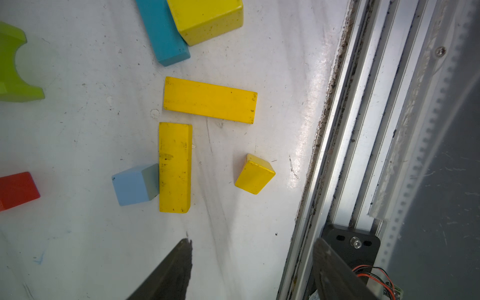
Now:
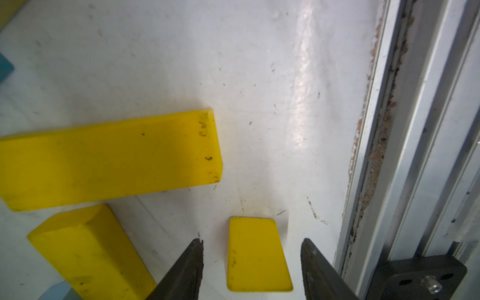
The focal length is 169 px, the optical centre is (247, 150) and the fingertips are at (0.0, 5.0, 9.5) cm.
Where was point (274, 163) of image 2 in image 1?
[276, 130]
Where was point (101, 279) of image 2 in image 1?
[176, 159]
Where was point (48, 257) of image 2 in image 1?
[161, 136]
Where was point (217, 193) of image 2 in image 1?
[245, 137]
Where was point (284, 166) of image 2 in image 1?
[281, 133]
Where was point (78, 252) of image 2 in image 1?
[175, 138]
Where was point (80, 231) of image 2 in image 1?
[184, 127]
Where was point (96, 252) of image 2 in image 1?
[183, 141]
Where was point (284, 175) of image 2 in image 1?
[280, 138]
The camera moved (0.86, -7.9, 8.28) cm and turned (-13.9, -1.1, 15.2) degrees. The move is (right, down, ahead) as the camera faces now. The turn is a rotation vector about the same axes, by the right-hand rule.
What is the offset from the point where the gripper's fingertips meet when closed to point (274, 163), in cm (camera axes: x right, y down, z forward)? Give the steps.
In image 1: (276, 130)
Lens distortion: small
Corrected for the turn = (276, 130) rotated by (13.9, 1.1, -15.2) degrees = (269, 79)
Shift in y = 79 - 163 = -84 px
Pixels from centre = 79 - 150 = -71 px
Depth = (focal length × move down - pixels from centre × move ahead) / shift = (169 × (-7.9) - (-71) × 8.28) / (-84) = (-1335.1 - (-587.88)) / (-84) = -747.22 / (-84) = 8.9 cm
Right of the camera = (x - centre x) × depth / focal length = (274 - 247) × 8.9 / 169 = 1.4 cm
Down from the camera = (y - centre y) × depth / focal length = (163 - 150) × 8.9 / 169 = 0.7 cm
Offset = (right, down, depth) - fingertips = (1.4, 0.7, 8.9) - (0.0, 5.0, 9.5) = (1.4, -4.3, -0.6) cm
Between the fingers? no
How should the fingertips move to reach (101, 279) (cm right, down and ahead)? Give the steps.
In image 1: (176, 159)
Lens distortion: small
Corrected for the turn = (176, 159) rotated by (13.9, 1.1, -15.2) degrees = (179, 136)
Shift in y = 136 - 279 = -143 px
Pixels from centre = 136 - 150 = -14 px
Depth = (focal length × move down - pixels from centre × move ahead) / shift = (169 × (-7.9) - (-14) × 8.28) / (-143) = (-1335.1 - (-115.92)) / (-143) = -1219.18 / (-143) = 8.5 cm
Right of the camera ≈ -7.5 cm
Down from the camera ≈ 6.1 cm
Offset = (right, down, depth) - fingertips = (-7.5, 6.1, 8.5) - (0.0, 5.0, 9.5) = (-7.5, 1.1, -1.0) cm
Between the fingers? no
